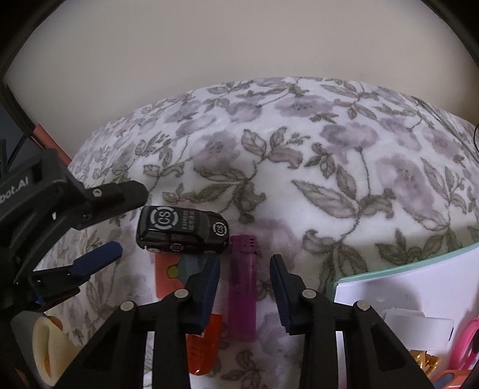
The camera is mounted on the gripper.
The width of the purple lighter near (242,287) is 0.8 in.
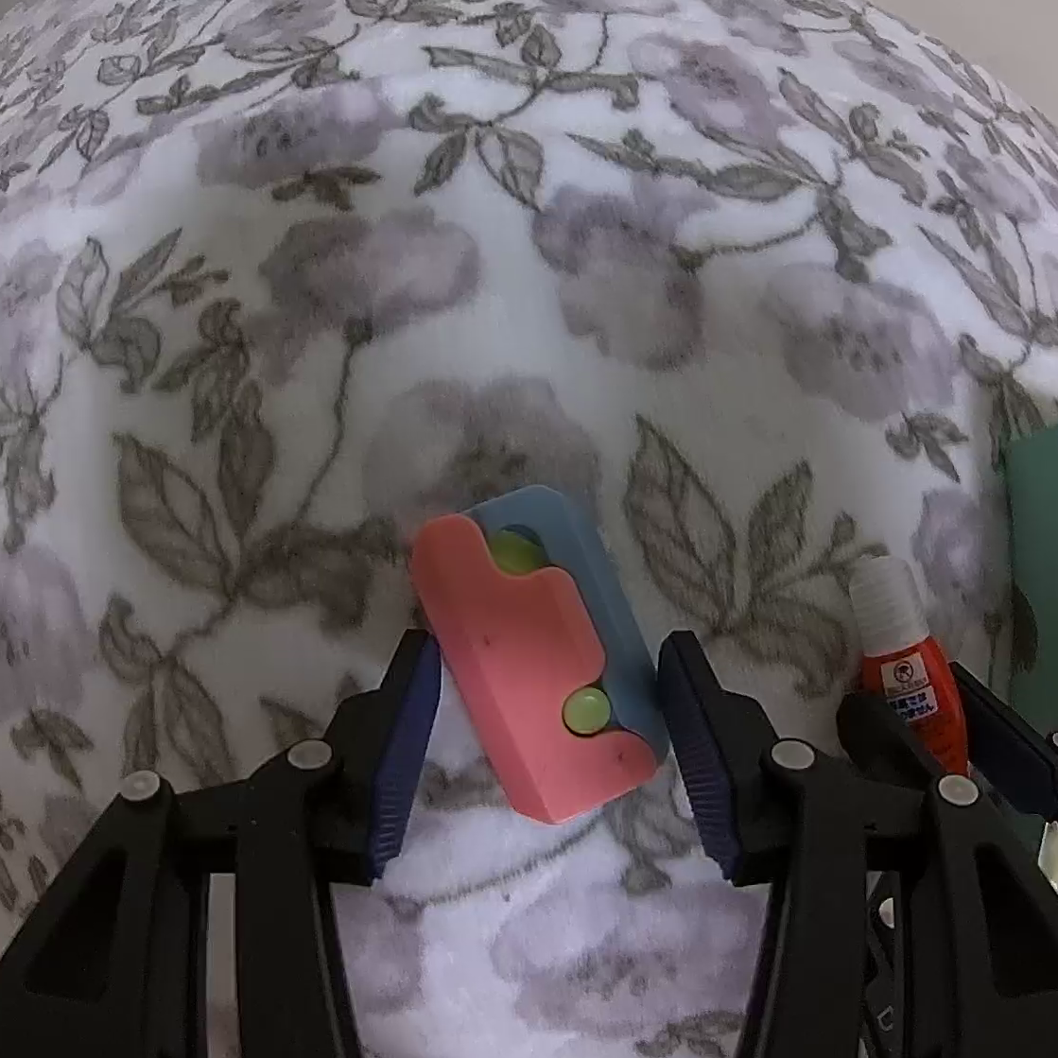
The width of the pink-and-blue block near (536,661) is 1.6 in.
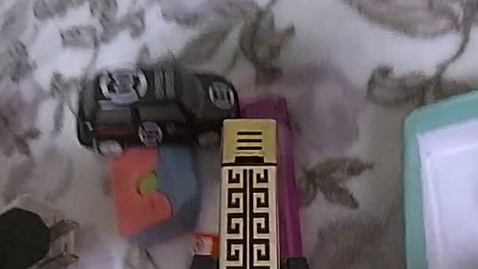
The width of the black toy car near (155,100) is 1.4 in.
